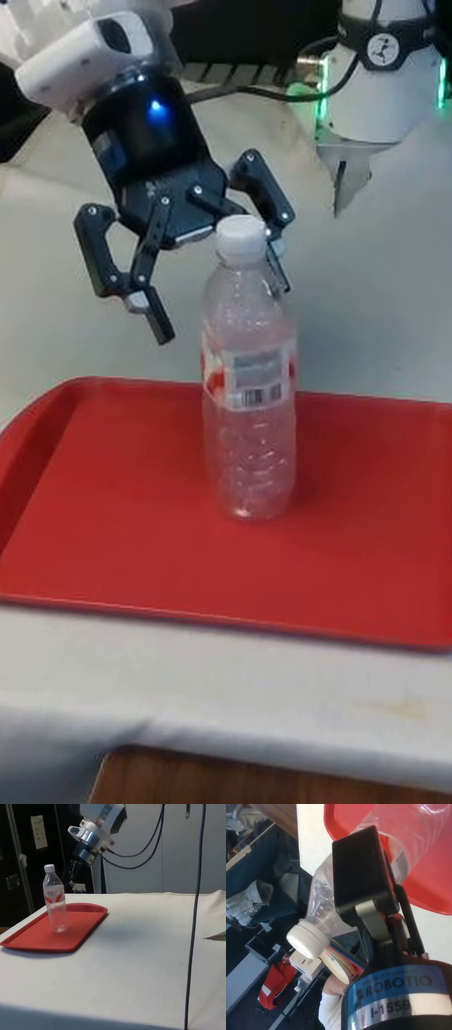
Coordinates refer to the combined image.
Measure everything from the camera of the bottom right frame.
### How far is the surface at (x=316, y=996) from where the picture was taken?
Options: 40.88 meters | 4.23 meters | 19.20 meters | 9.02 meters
4.23 meters

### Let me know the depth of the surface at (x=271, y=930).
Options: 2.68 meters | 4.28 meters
4.28 meters

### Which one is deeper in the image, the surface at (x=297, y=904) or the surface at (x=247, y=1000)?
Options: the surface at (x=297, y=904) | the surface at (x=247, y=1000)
the surface at (x=247, y=1000)

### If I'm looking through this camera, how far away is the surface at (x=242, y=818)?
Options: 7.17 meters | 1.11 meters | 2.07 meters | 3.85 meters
2.07 meters

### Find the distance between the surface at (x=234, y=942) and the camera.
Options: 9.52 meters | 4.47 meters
4.47 meters

